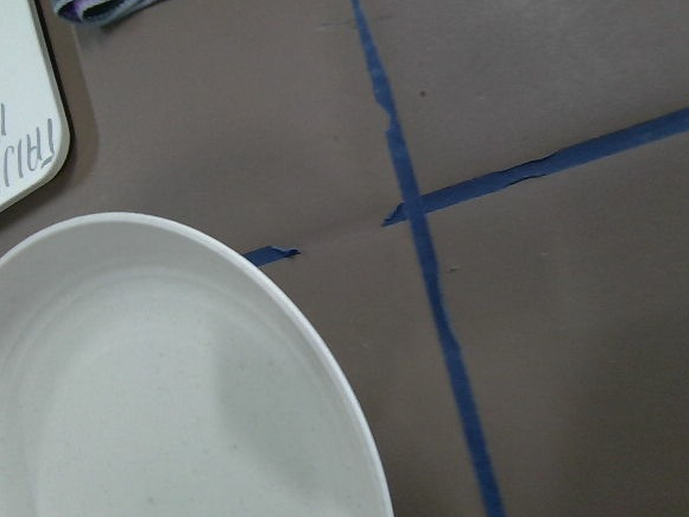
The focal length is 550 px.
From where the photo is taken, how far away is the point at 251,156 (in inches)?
13.25

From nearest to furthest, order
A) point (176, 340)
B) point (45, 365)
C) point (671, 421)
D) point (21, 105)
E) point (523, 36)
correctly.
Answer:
point (176, 340) < point (45, 365) < point (671, 421) < point (523, 36) < point (21, 105)

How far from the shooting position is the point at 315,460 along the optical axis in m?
0.17

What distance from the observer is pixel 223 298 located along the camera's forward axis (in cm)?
18.6

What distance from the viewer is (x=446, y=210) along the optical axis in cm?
28.9

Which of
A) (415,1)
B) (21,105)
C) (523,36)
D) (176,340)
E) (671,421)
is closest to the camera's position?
(176,340)

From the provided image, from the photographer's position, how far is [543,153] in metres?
0.27

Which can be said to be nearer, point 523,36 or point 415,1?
point 523,36

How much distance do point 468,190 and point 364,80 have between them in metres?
0.09

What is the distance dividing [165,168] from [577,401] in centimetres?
28.1

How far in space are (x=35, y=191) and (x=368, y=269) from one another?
27.2 cm

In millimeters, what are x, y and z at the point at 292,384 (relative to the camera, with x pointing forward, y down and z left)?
(177, 41, 17)

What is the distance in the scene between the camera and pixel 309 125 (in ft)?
1.05

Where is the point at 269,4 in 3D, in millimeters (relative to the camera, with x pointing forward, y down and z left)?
(334, -155, 46)

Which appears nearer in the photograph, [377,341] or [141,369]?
[141,369]

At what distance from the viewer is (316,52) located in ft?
1.05

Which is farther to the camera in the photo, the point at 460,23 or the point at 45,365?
the point at 460,23

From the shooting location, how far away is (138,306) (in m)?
0.20

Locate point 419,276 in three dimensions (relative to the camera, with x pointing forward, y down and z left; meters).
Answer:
(0.294, 0.010, -0.040)

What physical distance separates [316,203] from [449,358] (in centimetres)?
11.4

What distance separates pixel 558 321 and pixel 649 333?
0.04 m

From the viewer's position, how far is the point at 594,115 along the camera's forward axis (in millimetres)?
262

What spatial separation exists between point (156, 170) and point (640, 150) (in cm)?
28.5
